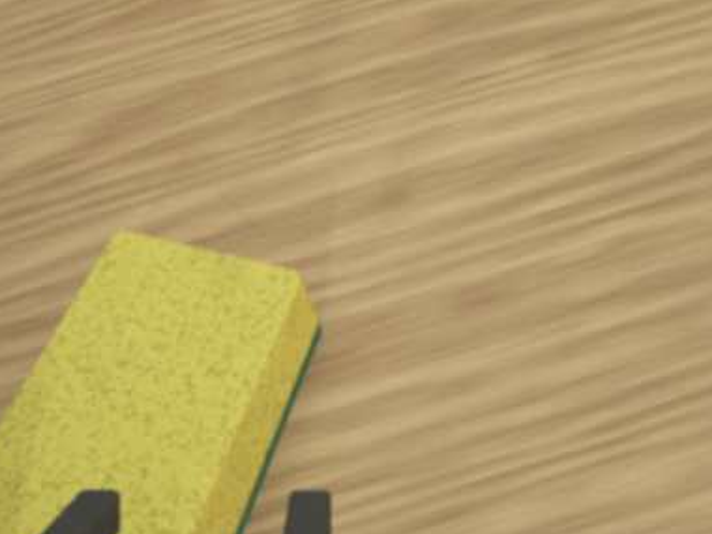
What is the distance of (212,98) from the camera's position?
29.5 cm

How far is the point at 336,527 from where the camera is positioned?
195mm

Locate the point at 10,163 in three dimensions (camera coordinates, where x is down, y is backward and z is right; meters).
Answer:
(-0.045, -0.291, -0.152)

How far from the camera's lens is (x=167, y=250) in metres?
0.207

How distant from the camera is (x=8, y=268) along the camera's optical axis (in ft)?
0.856

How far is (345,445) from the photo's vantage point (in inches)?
8.15

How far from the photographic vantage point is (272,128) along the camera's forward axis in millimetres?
280

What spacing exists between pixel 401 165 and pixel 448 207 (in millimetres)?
27

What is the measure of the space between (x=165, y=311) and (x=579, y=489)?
0.422 feet

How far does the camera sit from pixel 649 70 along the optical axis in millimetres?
268

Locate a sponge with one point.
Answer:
(150, 424)

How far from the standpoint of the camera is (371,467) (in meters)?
0.202

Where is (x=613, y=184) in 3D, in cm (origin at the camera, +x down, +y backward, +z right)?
(-3.0, -24.3, 9.2)
